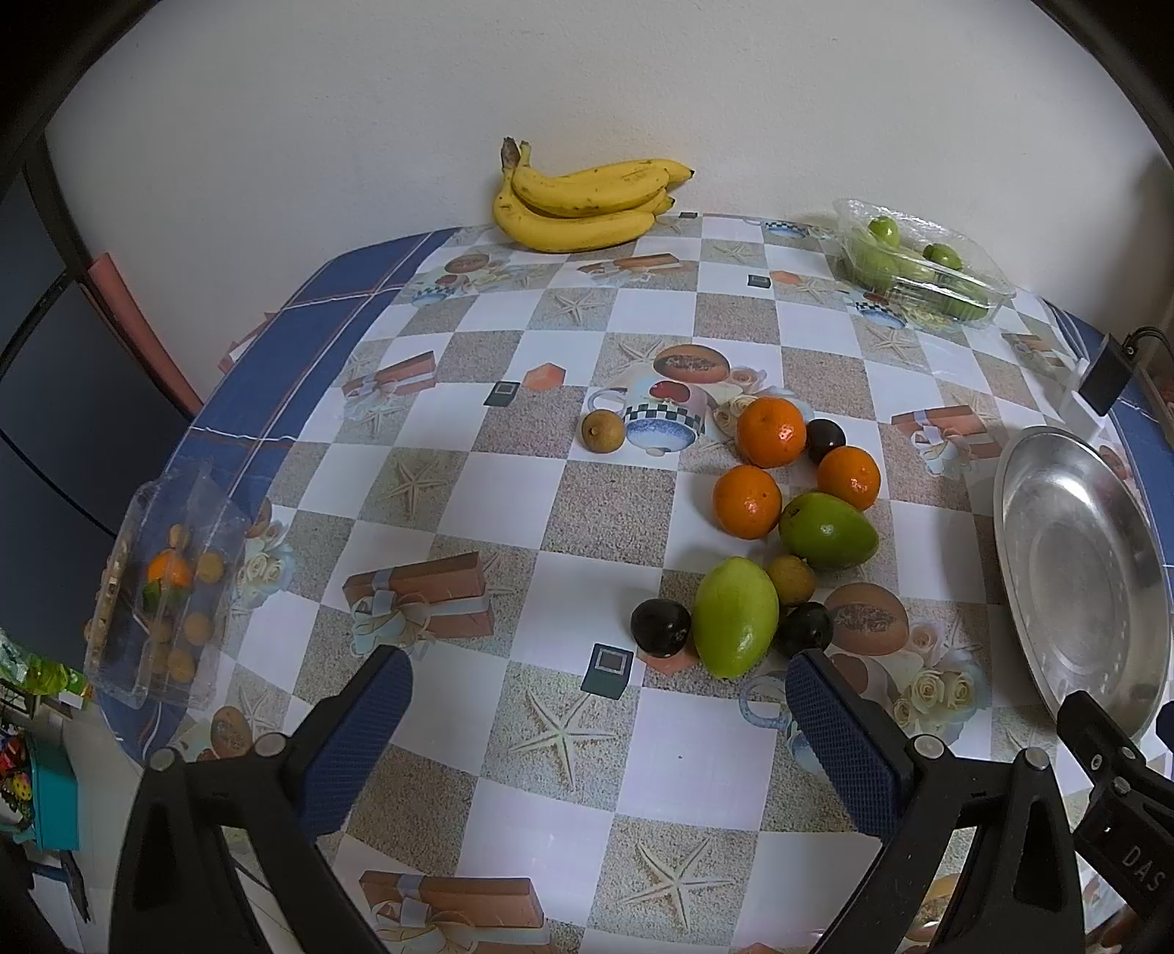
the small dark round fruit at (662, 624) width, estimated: 0.026 metres
